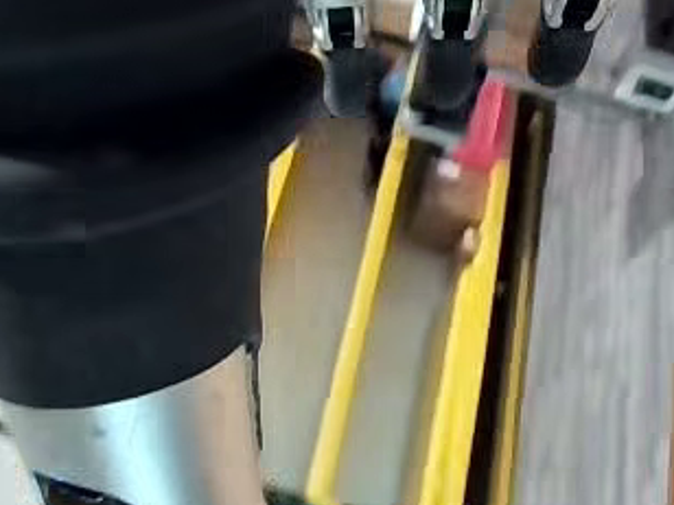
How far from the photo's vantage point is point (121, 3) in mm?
43

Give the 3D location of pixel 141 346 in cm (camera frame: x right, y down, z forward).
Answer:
(-2.1, 1.0, 7.2)

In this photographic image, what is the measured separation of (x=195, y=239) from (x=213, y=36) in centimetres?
2.0

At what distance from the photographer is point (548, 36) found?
160mm

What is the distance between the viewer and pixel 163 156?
52 millimetres

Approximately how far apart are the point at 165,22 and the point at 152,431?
5.4cm

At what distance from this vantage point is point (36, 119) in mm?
48

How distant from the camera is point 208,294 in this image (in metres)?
0.070

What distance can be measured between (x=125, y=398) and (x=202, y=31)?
0.046 meters

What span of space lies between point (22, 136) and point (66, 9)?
1.1 centimetres

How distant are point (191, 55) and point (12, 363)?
0.040 m

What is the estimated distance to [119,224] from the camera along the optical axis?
0.054 meters

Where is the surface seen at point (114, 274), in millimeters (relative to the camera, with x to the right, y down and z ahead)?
(-20, 2, 61)

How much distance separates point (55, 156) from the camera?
0.161 feet

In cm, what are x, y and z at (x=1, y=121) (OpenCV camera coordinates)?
(-2.4, -0.9, 4.8)

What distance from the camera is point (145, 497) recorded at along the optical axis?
89 millimetres

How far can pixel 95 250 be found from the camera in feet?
0.188
